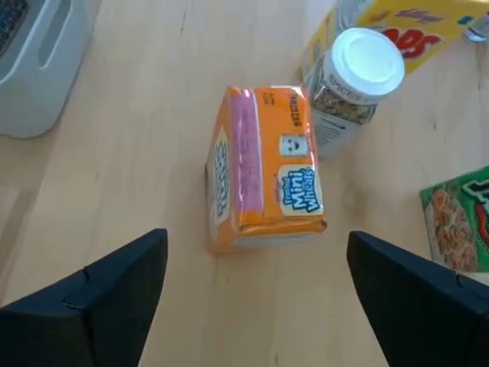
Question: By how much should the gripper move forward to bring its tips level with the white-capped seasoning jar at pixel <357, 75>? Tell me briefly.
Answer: That'd be 9.6 centimeters.

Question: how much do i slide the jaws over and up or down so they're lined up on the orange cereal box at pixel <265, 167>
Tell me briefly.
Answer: Shift it 0.7 centimeters to the right and 1.5 centimeters up.

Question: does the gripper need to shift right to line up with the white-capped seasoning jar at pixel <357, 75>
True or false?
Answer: True

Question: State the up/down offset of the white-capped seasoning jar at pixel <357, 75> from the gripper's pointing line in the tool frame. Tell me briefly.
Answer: Approximately 5.1 centimeters up.

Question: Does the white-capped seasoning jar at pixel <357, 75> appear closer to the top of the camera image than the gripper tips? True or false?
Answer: True.

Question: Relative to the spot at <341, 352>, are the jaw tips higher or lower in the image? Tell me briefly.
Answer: In the image, the jaw tips appear higher than the spot at <341, 352>.

